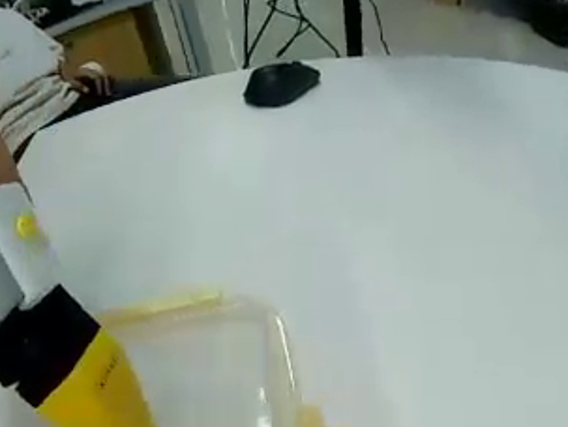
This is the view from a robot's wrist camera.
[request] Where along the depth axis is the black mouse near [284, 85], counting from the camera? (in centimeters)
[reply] ~43.3 cm.
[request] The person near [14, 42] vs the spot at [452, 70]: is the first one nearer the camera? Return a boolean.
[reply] False
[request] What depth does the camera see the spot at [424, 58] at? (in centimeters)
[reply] ~53.5 cm.
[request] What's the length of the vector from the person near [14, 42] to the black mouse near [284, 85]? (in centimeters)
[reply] ~80.0 cm.
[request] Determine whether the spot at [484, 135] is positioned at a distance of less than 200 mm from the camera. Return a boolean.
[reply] False
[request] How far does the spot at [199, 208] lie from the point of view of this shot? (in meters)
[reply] ~0.318 m.
